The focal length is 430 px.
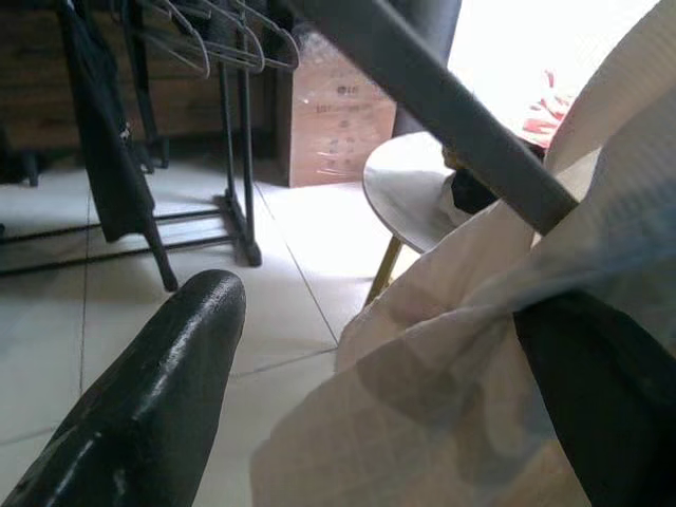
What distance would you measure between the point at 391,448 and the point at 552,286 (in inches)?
2.58

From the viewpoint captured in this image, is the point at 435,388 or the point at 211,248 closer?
the point at 435,388

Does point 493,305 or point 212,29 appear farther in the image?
point 212,29

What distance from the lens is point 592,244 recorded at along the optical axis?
0.073m

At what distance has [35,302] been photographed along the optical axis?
0.931 m

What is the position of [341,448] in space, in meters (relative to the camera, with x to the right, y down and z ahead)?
(0.001, 0.057, 0.123)

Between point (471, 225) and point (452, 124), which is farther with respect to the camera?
point (471, 225)

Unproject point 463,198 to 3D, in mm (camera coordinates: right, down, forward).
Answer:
(197, -86, 665)

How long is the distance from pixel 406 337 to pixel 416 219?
2.030 feet

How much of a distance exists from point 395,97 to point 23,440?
970 millimetres

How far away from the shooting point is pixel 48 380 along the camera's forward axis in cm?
82.9

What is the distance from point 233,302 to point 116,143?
844 mm

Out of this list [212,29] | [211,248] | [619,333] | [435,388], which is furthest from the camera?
[211,248]

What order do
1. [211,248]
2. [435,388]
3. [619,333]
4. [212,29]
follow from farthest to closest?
[211,248] → [212,29] → [435,388] → [619,333]

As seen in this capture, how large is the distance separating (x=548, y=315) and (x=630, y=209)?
0.073 ft

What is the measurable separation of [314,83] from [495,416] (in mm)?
1208

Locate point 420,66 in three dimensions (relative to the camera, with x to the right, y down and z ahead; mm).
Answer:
(14, -31, 71)

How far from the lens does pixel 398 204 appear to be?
0.731m

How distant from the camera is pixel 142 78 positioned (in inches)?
36.33

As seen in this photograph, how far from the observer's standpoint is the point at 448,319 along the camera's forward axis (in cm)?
9.3

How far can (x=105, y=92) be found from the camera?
2.517 ft

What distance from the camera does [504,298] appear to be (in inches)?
3.28

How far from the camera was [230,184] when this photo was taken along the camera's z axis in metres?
1.196
